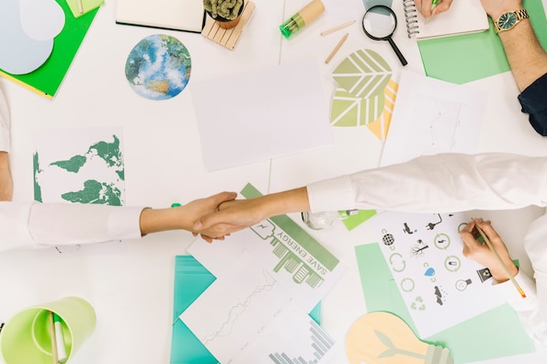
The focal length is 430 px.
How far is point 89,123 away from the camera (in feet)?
3.57

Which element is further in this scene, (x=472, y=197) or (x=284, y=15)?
(x=284, y=15)

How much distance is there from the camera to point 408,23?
111 centimetres

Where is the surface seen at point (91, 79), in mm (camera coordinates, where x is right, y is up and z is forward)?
(-470, 265, 1100)

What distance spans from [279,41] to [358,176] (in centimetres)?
43

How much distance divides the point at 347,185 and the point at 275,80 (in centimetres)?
35

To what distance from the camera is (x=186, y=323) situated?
1030 mm

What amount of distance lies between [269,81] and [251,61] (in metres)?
0.07

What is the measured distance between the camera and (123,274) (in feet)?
3.44

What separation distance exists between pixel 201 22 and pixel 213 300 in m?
0.71

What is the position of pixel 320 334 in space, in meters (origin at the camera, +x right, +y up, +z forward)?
(0.11, -0.37, 1.03)

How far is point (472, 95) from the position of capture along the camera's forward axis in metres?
1.11

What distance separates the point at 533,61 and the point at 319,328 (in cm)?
85

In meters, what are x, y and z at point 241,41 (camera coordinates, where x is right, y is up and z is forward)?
(-0.08, 0.37, 1.12)

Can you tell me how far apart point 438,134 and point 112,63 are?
861 millimetres

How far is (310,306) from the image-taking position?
103 centimetres

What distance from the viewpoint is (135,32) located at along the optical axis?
43.9 inches

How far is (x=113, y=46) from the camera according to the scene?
1.11 meters

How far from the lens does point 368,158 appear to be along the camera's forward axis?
1097 millimetres
